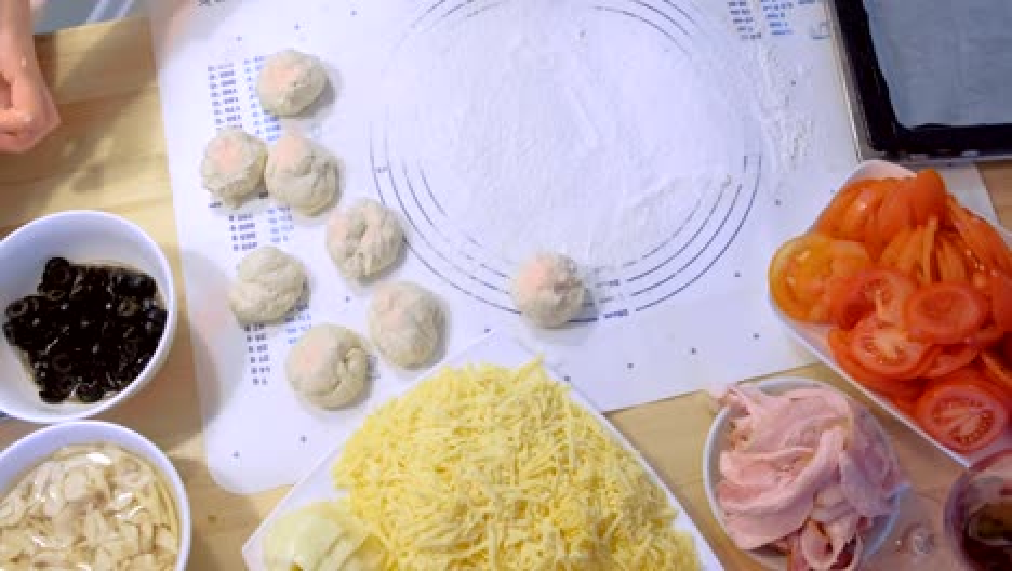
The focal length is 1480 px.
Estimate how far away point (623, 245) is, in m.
1.09
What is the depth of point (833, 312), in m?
1.02
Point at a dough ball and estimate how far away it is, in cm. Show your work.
Position in the image: (405, 323)
Opposite edges: (394, 282), (416, 366)
Size in pixels = sqrt((416 - 394)^2 + (366 - 282)^2) = 87 px
Actual size ≈ 6.1 cm
Depth = focal length * actual size / size in pixels = 1480 * 6.1 / 87 = 103.8 cm
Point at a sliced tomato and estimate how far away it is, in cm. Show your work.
Position in the image: (811, 273)
Opposite edges: (775, 301), (859, 243)
Size in pixels = sqrt((859 - 775)^2 + (301 - 243)^2) = 102 px
Actual size ≈ 7.2 cm
Depth = focal length * actual size / size in pixels = 1480 * 7.2 / 102 = 104.5 cm
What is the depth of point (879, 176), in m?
1.06
